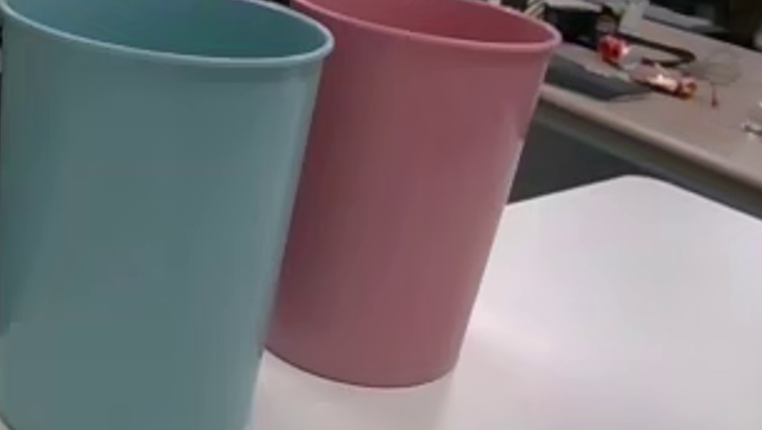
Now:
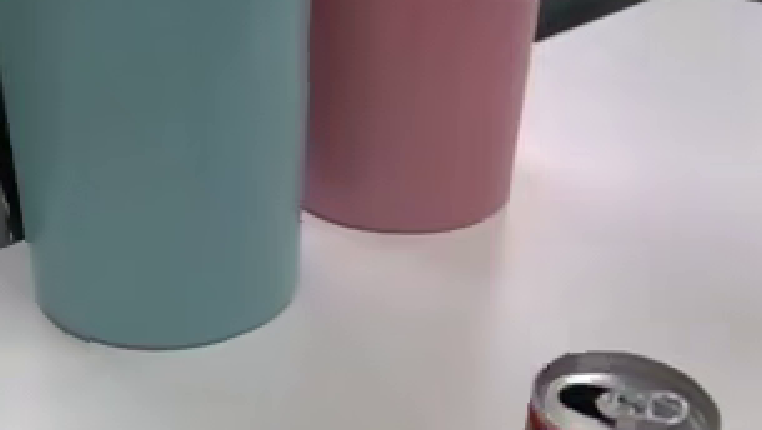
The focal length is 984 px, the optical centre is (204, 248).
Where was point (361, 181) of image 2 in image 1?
[321, 329]
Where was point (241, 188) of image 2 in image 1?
[210, 331]
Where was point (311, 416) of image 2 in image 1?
out of view
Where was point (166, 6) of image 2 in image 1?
[170, 159]
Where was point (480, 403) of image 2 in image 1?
out of view
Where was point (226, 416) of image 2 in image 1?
out of view
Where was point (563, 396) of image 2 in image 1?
out of view
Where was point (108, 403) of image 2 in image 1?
out of view
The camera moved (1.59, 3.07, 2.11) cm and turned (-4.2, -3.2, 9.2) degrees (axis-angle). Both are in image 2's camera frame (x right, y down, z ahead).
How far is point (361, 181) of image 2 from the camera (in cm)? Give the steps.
Match in image 1: (321, 329)
Lens distortion: small
Corrected for the turn = (321, 329) rotated by (4.2, 3.2, -9.2) degrees = (382, 233)
Disparity in y = 233 - 181 = 52 px
Pixels from centre = 233 - 248 = -15 px
Depth = (focal length * move down - pixels from centre * move ahead) / disparity = (984 * 3.07 - (-15) * 2.11) / 52 = (3020.88 - (-31.65)) / 52 = 3052.53 / 52 = 58.7 cm
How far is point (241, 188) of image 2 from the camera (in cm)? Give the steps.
Match in image 1: (210, 331)
Lens distortion: small
Corrected for the turn = (210, 331) rotated by (4.2, 3.2, -9.2) degrees = (272, 253)
Disparity in y = 253 - 188 = 65 px
Pixels from centre = 253 - 248 = 5 px
Depth = (focal length * move down - pixels from centre * move ahead) / disparity = (984 * 3.07 - 5 * 2.11) / 65 = (3020.88 - 10.55) / 65 = 3010.33 / 65 = 46.3 cm
